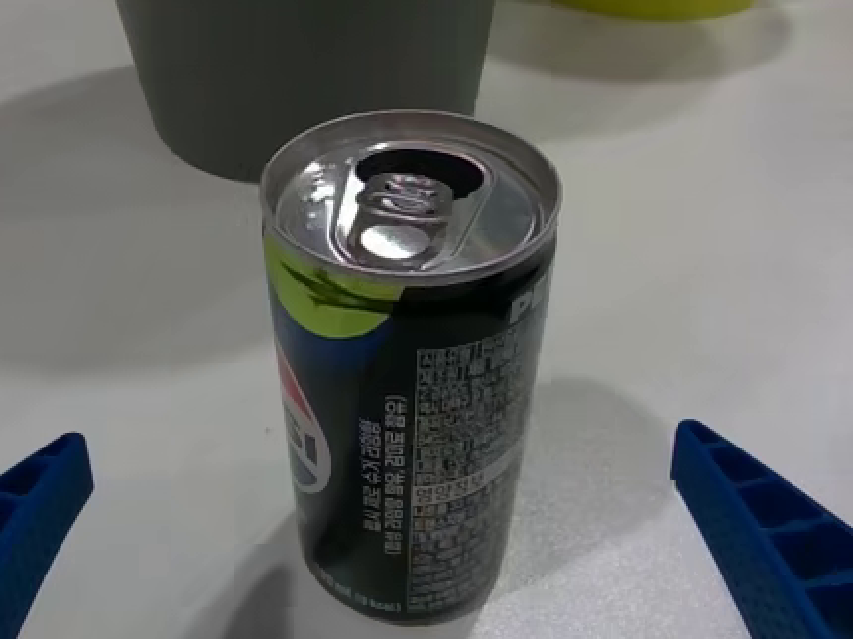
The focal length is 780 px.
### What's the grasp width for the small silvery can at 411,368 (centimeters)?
The small silvery can at 411,368: about 4.9 cm.

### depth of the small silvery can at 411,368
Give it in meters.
Estimated at 0.127 m.

